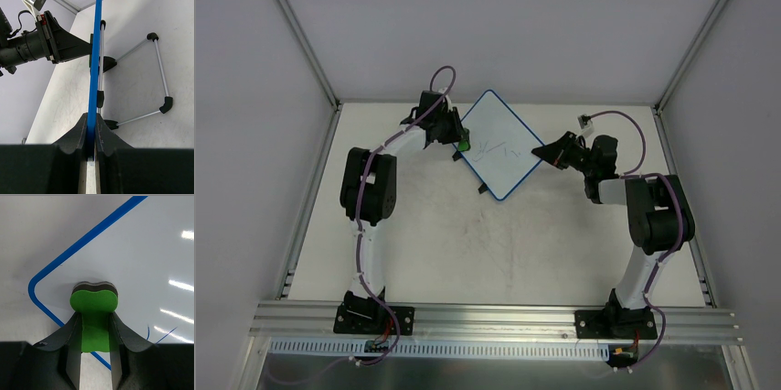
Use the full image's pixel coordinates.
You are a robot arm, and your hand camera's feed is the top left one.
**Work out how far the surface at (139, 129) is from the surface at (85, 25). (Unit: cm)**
49 centimetres

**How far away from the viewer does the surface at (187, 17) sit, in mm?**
255 millimetres

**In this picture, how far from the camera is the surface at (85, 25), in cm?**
61 centimetres

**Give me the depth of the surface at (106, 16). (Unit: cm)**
49 centimetres

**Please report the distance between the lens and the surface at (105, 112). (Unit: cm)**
34 centimetres

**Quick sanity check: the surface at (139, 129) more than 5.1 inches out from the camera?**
yes

